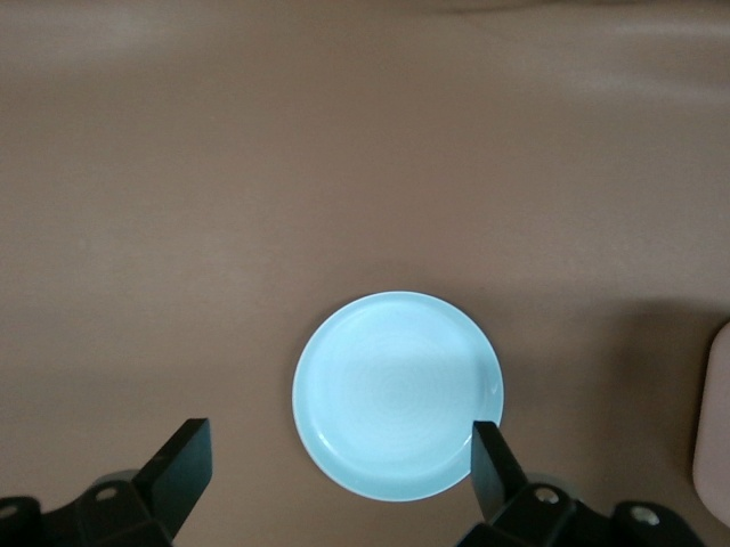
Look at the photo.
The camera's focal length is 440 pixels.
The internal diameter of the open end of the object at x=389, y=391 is 0.177 m.
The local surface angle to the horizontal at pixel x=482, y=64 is 0°.
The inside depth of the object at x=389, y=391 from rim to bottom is 0.014 m.
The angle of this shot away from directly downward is 2°.
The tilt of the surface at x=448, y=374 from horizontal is 3°.
